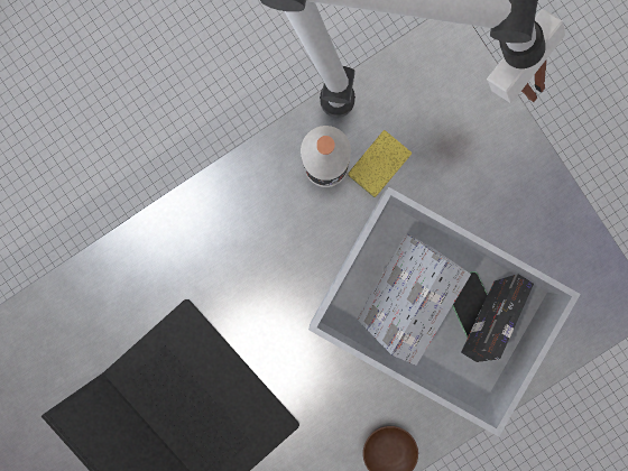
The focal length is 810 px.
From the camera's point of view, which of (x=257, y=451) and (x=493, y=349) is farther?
(x=257, y=451)

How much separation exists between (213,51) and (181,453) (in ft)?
4.202

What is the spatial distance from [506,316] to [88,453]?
81.3 centimetres

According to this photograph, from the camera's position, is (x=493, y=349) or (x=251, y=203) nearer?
(x=493, y=349)

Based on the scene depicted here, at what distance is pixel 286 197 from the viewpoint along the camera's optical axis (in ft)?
5.415

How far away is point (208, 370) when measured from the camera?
163.2 centimetres

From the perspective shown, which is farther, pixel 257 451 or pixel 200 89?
pixel 200 89

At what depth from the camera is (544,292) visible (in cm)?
163.3

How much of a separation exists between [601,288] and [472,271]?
0.265 meters

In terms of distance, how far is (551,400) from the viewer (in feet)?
7.839

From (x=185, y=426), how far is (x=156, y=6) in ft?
4.469

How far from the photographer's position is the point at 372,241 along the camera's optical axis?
1642 millimetres

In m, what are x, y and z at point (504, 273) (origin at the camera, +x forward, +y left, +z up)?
(1.636, -0.385, -0.076)

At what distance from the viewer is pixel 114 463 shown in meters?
1.480

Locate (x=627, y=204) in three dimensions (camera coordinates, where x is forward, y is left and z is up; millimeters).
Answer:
(2400, -929, 91)

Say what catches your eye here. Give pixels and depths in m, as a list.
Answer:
- bowl (390, 453): 1.629 m
- sponge (379, 163): 1.610 m
- bottle (325, 155): 1.358 m
- laptop (173, 425): 1.630 m

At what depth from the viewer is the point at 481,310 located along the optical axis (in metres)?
1.601

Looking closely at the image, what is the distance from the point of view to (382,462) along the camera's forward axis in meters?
1.629
